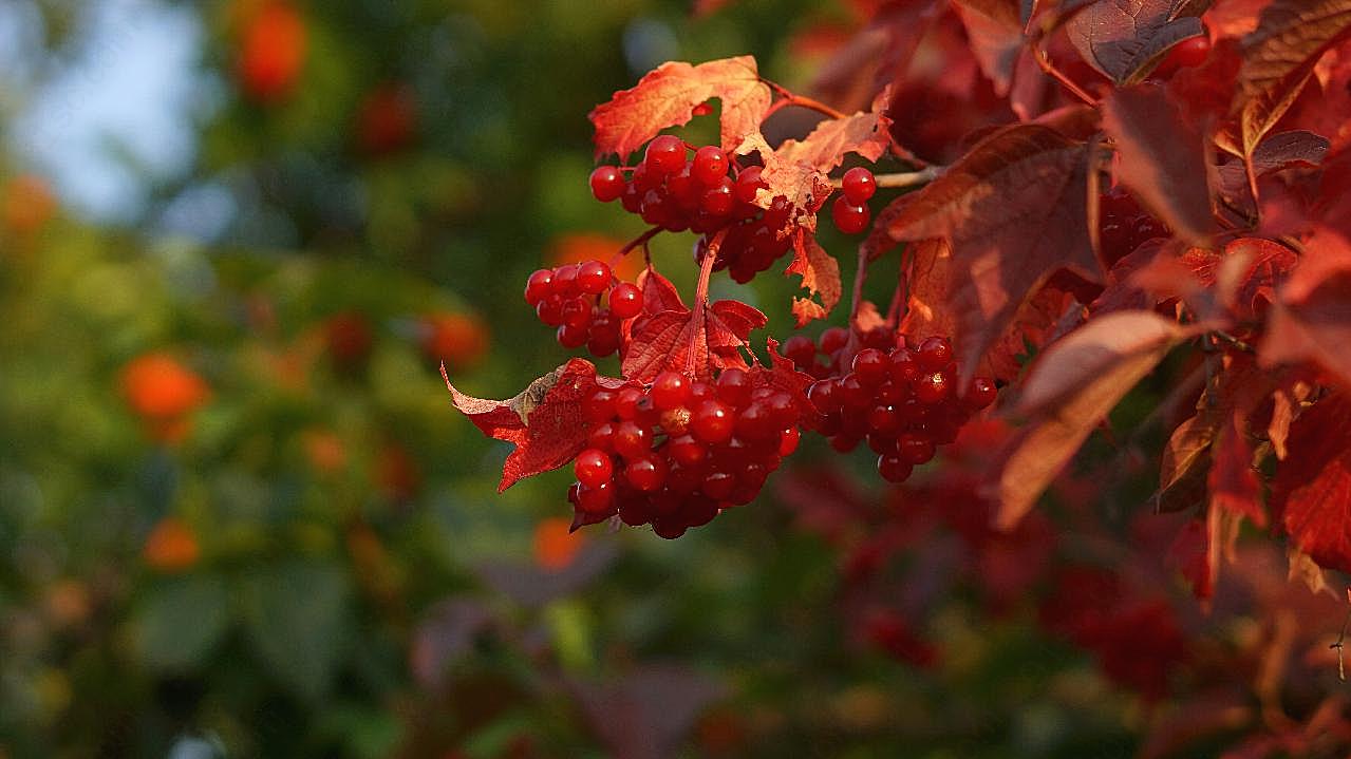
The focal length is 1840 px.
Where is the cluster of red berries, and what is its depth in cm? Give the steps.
Position in the image: (681, 450)
Opposite edges: (570, 488), (800, 412)
Size in the image = sqrt((800 - 570)^2 + (488 - 412)^2) = 242 px
True size: about 5.2 cm
Distance from the camera = focal length * true size / size in the image = 1840 * 5.2 / 242 = 39.5 cm
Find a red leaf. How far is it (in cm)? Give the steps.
Position in the image: (1004, 227)
Opposite edges: (963, 365), (1047, 130)
Size in the image = sqrt((1047 - 963)^2 + (365 - 130)^2) = 250 px
True size: about 5.1 cm
Distance from the camera = focal length * true size / size in the image = 1840 * 5.1 / 250 = 37.5 cm
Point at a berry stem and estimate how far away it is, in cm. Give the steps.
Position in the image: (702, 295)
Opposite edges: (688, 373), (719, 230)
Size in the image = sqrt((719 - 688)^2 + (373 - 230)^2) = 146 px
True size: about 3.3 cm
Distance from the camera = focal length * true size / size in the image = 1840 * 3.3 / 146 = 41.6 cm
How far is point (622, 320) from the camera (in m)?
0.424
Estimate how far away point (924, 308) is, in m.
0.423
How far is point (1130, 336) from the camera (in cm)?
33.6
